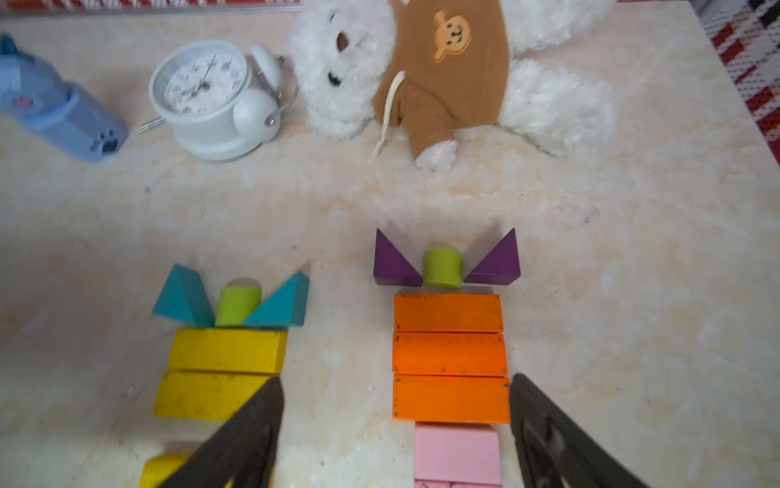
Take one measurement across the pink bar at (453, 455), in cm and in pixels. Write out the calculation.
Physical size ~ 6.0 cm
Edge pixels: (414, 455), (500, 455)
Size in the image = 500 - 414 = 86 px
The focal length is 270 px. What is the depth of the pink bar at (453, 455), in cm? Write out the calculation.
Distance = focal length * physical size / size in the image = 270 * 6.0 / 86 = 18.8 cm
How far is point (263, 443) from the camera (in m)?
0.084
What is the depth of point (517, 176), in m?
0.286
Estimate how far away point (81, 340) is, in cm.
24.4
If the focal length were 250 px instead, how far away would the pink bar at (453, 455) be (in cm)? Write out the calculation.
Distance = focal length * physical size / size in the image = 250 * 6.0 / 86 = 17.4 cm
